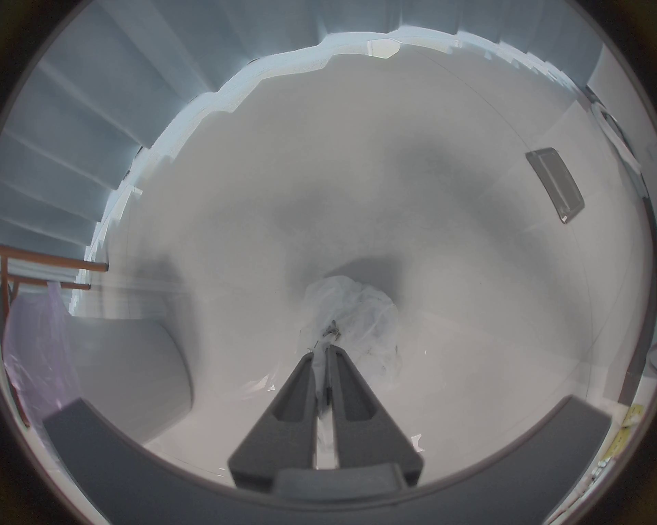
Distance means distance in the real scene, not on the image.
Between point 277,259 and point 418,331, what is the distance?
164 millimetres

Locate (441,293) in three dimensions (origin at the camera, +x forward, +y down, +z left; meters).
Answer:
(0.154, 0.029, -0.111)

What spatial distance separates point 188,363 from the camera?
19.9 centimetres

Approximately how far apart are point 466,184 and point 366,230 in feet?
0.444

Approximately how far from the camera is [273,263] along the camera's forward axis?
0.630 ft

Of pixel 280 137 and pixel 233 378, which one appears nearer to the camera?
pixel 233 378

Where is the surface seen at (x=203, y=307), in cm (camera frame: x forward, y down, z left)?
(20.4, 5.8, 16.7)

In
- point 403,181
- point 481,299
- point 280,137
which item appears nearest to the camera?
point 481,299

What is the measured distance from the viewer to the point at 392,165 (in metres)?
0.181

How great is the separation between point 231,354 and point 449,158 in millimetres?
358

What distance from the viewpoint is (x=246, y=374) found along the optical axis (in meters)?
0.180

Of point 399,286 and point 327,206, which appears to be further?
point 327,206

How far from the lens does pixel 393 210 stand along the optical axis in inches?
6.87

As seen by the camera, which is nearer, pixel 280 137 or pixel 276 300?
pixel 276 300

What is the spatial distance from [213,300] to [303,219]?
6.11 inches

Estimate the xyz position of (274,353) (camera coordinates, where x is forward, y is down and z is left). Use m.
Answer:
(0.177, 0.098, 0.059)

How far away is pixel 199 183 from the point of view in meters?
0.243

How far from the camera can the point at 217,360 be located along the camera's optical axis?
19.0cm

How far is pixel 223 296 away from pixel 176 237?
0.152m

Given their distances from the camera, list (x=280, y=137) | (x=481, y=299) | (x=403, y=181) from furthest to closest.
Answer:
1. (x=280, y=137)
2. (x=403, y=181)
3. (x=481, y=299)

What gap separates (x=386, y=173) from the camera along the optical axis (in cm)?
18.1

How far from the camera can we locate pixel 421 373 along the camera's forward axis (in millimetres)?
146

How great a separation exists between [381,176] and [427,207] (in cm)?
6.1
